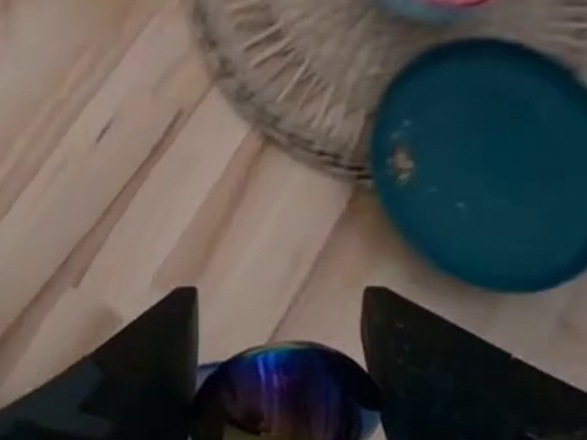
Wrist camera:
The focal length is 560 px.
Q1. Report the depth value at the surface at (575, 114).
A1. 46.3 cm

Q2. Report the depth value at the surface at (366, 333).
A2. 10.5 cm

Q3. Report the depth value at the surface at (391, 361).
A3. 9.2 cm

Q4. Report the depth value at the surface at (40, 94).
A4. 40.0 cm

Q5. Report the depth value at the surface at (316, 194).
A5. 43.2 cm

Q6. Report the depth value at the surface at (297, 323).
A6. 40.9 cm

